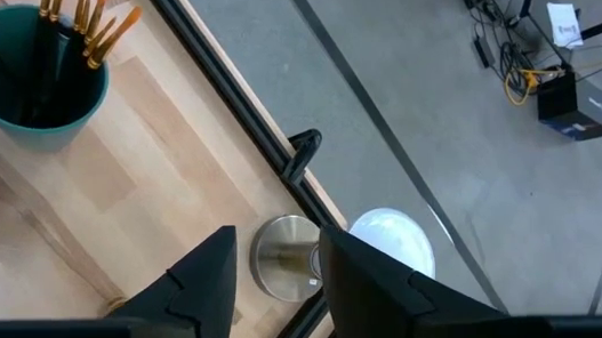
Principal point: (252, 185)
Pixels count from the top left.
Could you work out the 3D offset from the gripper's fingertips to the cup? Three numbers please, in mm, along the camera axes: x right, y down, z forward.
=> (-171, -120, 132)
